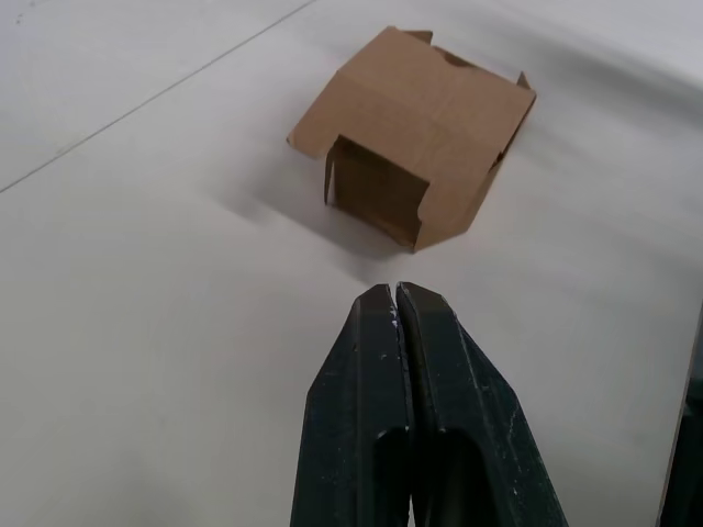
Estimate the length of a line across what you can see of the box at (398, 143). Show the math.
Actual span ≈ 11.4 cm
Edges: (361, 217), (446, 51)
Apparent span = √((446 − 361)² + (217 − 51)²) = 186 px
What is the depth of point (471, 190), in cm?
21.8
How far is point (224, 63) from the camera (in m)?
0.336
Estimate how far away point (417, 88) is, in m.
0.240
